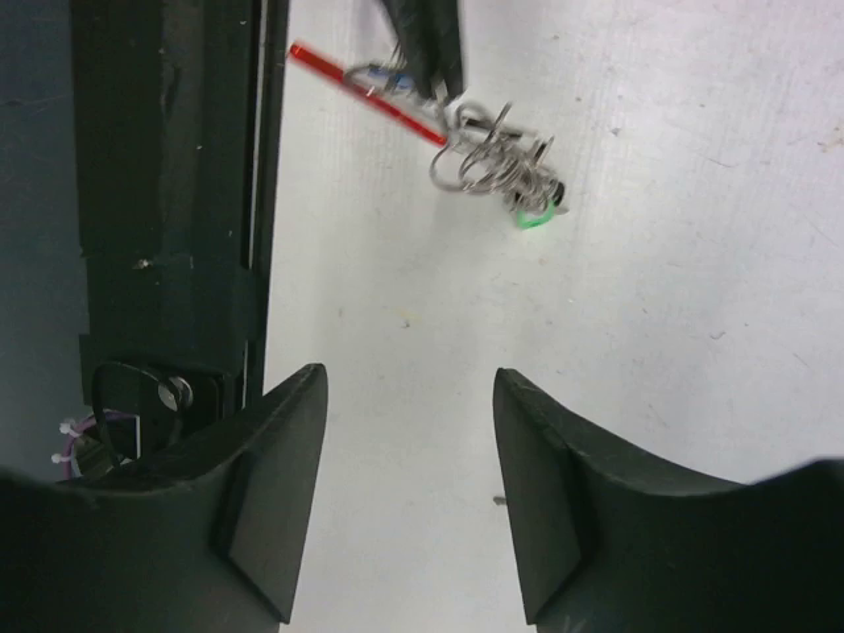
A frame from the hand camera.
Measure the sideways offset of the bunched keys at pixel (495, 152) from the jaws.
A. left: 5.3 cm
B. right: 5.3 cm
B.
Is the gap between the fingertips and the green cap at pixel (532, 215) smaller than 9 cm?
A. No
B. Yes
A.
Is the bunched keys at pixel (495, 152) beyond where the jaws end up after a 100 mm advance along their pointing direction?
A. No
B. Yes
B.
